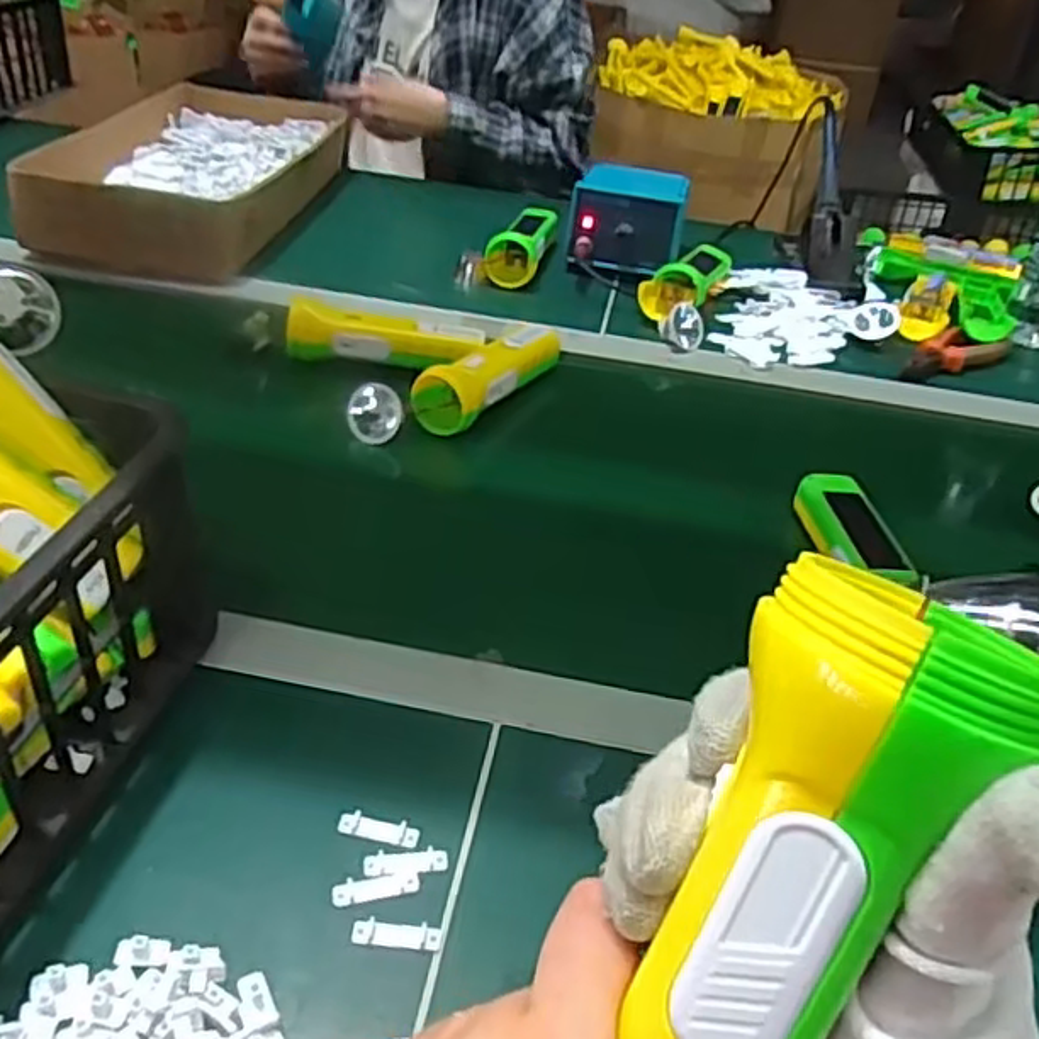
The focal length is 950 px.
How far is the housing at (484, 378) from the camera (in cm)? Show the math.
Edge pixels: (412, 414), (560, 351)
Physical span: about 13.2 cm
Span in the image = sqrt((560 - 412)^2 + (414 - 351)^2) = 161 px
Depth = focal length * physical span / span in the image = 950 * 13.2 / 161 = 77.9 cm
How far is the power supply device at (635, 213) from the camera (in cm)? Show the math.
Edge pixels: (570, 209), (682, 228)
Physical span: about 11.9 cm
Span in the image = sqrt((682 - 570)^2 + (228 - 209)^2) = 114 px
Depth = focal length * physical span / span in the image = 950 * 11.9 / 114 = 99.2 cm
